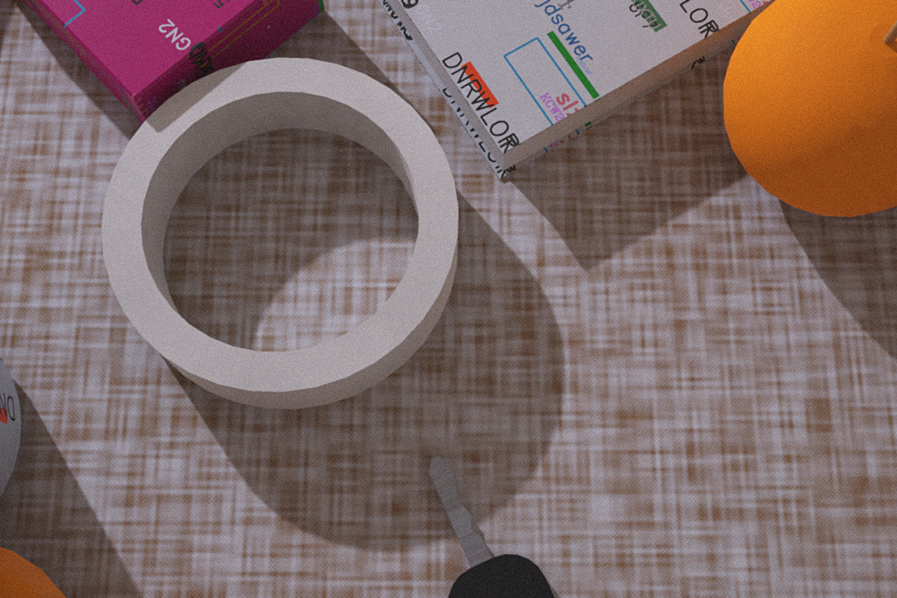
[request] Which is nearest the camera out of pixel (x=787, y=77) and pixel (x=723, y=54)?
[reply] The nearer one is pixel (x=787, y=77).
[request] At what distance from the camera does pixel (x=642, y=247) appear?
[reply] Roughly 32.5 cm from the viewpoint.
[request] What depth does the camera see pixel (x=806, y=587) at?
[reply] Somewhere near 29.7 cm.
[request] Judge whether pixel (x=718, y=81) lies more than 20 cm away from the camera. Reply YES or NO.
[reply] YES.
[request] So how far away from us is pixel (x=495, y=92) in this picture?
[reply] Roughly 31.8 cm from the viewpoint.
[request] Measure the straight-line distance from pixel (x=787, y=77) to pixel (x=723, y=54).
[reply] 6.4 cm
[request] How far away does pixel (x=828, y=12) sit from the point where this was shot?
[reply] I'd estimate 28.2 cm.
[request] Estimate, in the real 3D scene, the distance from pixel (x=718, y=81) to pixel (x=495, y=92).
[reply] roughly 7.4 cm
